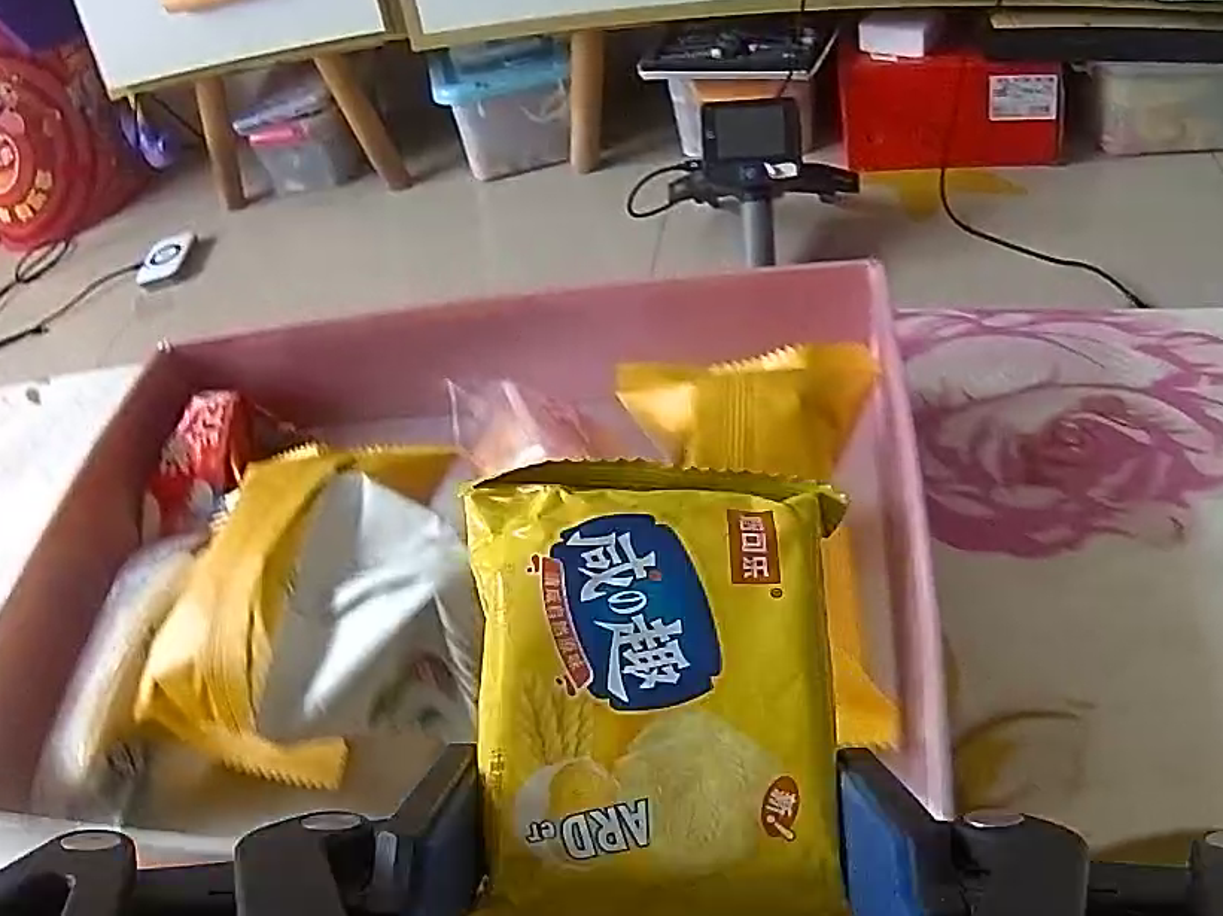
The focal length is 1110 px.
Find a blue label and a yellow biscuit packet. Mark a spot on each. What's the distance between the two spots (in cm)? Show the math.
Blue label: pixel (632, 587), depth ≈ 13.7 cm
Yellow biscuit packet: pixel (657, 721), depth ≈ 13.1 cm
Difference in the image plane ≈ 1.6 cm
Depth difference = 13.7 - 13.1 = 0.6 cm
Straight-line distance = √(difference in the image plane² + depth difference²) = √(1.6² + 0.6²) = 1.7 cm
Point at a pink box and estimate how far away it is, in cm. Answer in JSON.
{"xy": [359, 379], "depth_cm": 36.5}
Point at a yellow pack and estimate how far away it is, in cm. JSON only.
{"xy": [210, 654], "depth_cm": 25.6}
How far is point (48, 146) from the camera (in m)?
1.22
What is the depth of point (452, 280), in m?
1.06
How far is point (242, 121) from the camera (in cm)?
118.3
